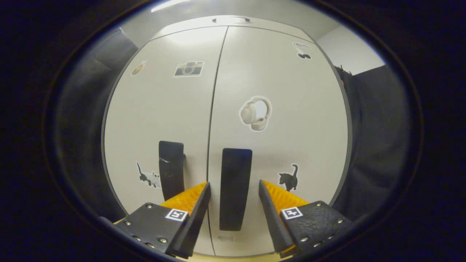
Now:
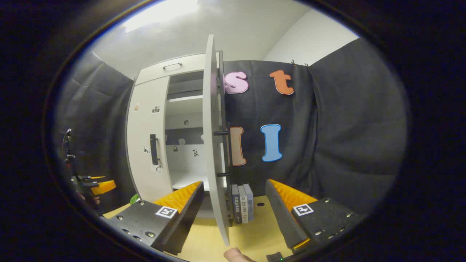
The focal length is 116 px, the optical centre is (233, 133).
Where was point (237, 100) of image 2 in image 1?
hidden
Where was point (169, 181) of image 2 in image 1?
hidden
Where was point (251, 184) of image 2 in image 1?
hidden
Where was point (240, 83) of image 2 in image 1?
hidden
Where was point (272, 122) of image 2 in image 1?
hidden
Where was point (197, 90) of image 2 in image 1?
hidden
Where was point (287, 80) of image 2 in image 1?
hidden
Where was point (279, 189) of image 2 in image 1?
on the gripper
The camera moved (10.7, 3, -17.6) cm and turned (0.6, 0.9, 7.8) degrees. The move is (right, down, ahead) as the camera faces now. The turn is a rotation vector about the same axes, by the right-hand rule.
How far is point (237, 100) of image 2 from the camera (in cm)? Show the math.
In image 1: hidden, so can't triangulate
Estimated depth: about 80.2 cm
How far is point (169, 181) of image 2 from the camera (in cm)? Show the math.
In image 1: hidden, so can't triangulate
Estimated depth: about 38.3 cm
